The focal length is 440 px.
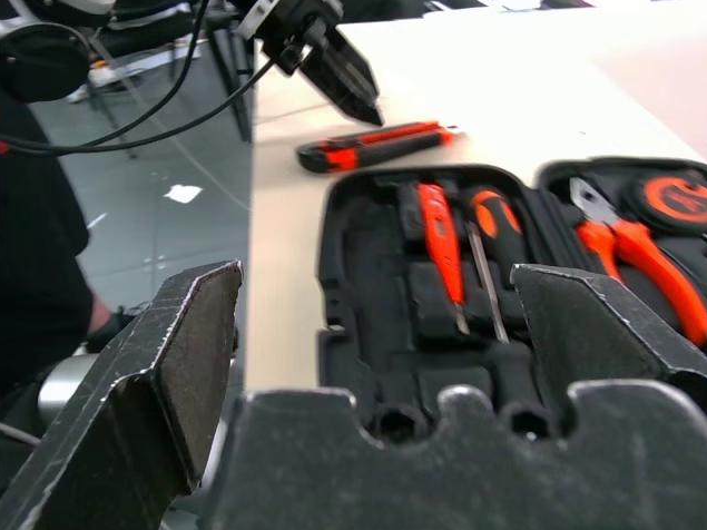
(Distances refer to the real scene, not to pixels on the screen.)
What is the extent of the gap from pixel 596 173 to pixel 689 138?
14.4cm

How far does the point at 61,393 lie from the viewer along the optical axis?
0.375 meters

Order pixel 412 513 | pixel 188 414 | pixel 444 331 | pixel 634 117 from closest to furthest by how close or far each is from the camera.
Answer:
pixel 412 513 < pixel 188 414 < pixel 444 331 < pixel 634 117

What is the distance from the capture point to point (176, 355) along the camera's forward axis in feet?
0.206

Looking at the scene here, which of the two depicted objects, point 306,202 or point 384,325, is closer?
point 384,325

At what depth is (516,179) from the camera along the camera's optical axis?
0.309 metres

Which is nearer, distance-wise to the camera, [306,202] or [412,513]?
[412,513]

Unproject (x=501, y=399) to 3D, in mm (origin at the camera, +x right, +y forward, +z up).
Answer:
(70, 208, -63)

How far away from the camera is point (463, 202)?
0.314 m

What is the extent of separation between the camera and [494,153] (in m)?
0.383

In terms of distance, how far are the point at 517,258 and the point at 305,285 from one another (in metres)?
0.132

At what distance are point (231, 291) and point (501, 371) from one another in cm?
16.4

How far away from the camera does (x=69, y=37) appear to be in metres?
0.312

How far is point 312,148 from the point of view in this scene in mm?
371

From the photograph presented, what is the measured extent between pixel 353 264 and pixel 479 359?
0.325 ft

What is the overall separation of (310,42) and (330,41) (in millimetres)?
22

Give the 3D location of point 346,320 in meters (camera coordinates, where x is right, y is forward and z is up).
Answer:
(-0.003, 0.235, -0.029)

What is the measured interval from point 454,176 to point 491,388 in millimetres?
166

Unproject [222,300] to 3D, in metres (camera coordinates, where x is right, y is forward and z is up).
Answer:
(-0.026, 0.087, -0.007)

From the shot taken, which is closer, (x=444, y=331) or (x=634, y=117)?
(x=444, y=331)

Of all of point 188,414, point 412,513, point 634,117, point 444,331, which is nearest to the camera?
point 412,513

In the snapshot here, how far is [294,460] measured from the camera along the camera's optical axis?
45 mm

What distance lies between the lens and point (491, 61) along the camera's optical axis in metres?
0.515
